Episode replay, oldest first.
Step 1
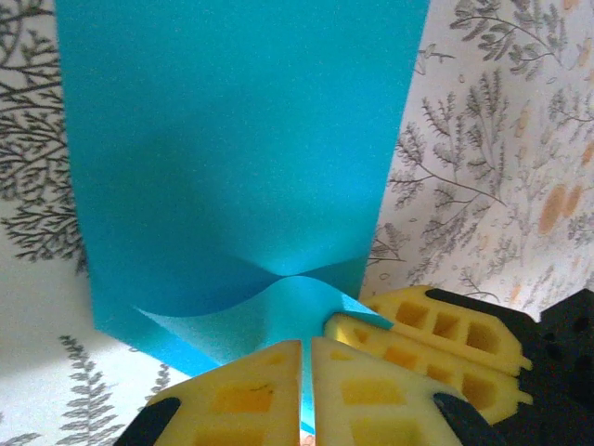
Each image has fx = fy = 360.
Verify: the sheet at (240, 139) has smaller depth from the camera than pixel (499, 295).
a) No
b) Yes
b
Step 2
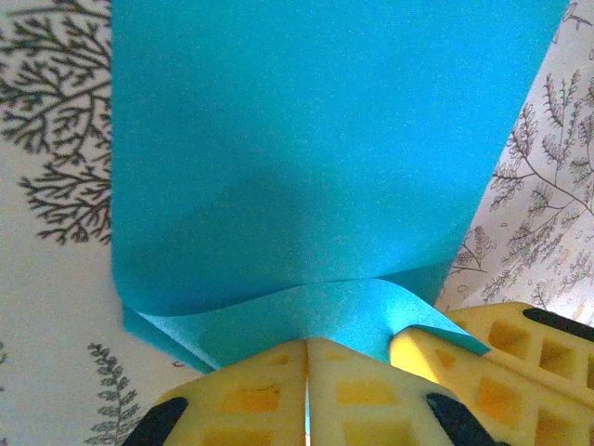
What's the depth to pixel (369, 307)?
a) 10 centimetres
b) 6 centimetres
a
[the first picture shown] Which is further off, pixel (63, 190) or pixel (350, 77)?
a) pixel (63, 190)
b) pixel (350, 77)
b
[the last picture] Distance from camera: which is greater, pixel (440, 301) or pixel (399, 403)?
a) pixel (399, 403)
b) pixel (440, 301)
b
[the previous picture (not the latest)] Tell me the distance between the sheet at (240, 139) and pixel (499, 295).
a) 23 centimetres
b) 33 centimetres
a
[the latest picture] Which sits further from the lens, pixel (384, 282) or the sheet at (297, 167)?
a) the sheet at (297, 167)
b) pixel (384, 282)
b
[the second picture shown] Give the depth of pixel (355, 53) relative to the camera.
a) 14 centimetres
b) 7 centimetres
b
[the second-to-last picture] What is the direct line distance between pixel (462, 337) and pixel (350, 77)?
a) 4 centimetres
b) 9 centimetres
b
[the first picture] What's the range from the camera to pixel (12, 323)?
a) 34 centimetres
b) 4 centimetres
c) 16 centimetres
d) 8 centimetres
d
